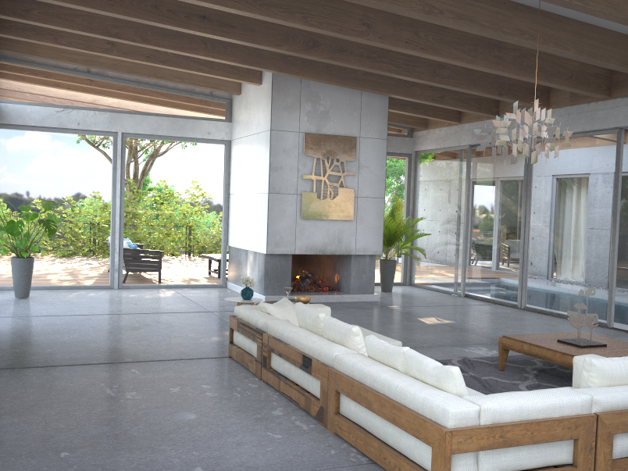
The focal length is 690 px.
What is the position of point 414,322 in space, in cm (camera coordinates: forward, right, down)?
(937, 136, 118)

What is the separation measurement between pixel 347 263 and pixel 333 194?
1261mm

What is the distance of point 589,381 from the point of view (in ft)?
13.5

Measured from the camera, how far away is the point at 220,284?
41.4 ft

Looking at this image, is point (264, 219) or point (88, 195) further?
point (88, 195)

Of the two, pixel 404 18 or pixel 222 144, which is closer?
pixel 404 18

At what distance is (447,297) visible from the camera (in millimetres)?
12425

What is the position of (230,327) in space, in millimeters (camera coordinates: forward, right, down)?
(6800, -826, 907)

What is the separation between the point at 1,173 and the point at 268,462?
8.85 meters

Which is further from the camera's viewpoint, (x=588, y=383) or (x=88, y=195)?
(x=88, y=195)

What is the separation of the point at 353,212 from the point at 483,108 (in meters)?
2.76

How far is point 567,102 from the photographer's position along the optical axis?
1016 centimetres

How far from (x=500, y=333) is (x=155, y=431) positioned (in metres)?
5.43

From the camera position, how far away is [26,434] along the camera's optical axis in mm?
4347

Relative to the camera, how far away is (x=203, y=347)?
721 cm

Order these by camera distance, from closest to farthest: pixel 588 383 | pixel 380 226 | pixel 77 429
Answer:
pixel 588 383, pixel 77 429, pixel 380 226

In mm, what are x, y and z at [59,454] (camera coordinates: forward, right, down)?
(4020, -1484, 1281)

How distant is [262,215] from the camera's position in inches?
430

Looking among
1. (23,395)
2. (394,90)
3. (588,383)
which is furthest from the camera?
(394,90)

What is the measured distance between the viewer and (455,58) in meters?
8.41

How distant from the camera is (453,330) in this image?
8.86 m

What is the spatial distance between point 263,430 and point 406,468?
3.95ft

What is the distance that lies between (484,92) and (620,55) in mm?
2354
